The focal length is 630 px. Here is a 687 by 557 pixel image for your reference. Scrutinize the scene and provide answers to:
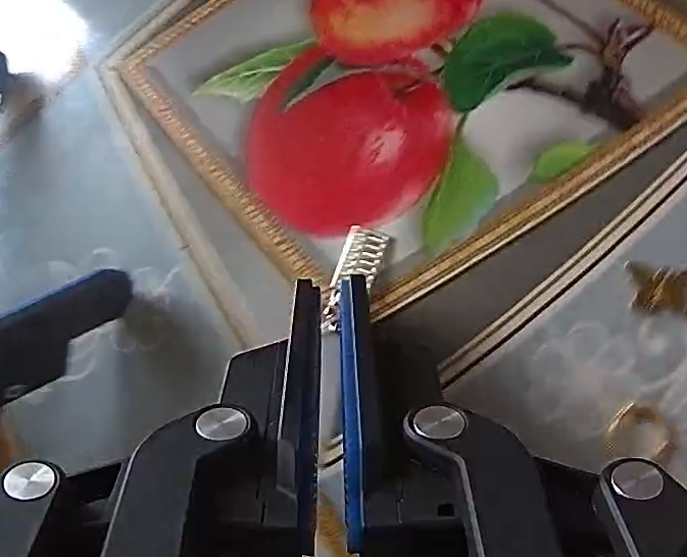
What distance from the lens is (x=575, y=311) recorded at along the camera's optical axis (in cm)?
11.9

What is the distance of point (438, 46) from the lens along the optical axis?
139mm

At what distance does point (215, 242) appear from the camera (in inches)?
5.83

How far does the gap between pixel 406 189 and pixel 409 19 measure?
0.044m

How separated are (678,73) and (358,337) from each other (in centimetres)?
9.0

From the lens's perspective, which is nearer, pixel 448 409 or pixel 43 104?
pixel 448 409

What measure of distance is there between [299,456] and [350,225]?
0.066 meters

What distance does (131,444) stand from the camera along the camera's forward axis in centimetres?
14.3

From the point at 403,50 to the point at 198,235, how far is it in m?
0.067

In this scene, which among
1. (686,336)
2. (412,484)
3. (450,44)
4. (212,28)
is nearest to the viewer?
(412,484)

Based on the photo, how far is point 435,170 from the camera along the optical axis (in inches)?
5.29

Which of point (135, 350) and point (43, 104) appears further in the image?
point (43, 104)

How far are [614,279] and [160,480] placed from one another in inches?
3.59

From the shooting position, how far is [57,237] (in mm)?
165

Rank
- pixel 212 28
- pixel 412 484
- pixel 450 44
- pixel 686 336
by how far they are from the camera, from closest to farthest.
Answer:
1. pixel 412 484
2. pixel 686 336
3. pixel 450 44
4. pixel 212 28

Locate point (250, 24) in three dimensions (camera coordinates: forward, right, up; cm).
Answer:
(15.9, -2.6, 6.8)

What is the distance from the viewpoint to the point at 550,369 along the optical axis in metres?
0.119

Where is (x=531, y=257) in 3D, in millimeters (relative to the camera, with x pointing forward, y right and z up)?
(124, 38, 3)

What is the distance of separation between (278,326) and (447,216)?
44mm

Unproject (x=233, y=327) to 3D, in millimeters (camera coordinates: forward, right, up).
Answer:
(142, -25, -12)

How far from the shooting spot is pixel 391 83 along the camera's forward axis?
0.142 meters

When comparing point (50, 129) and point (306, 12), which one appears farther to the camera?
point (50, 129)

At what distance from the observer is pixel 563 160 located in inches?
4.93
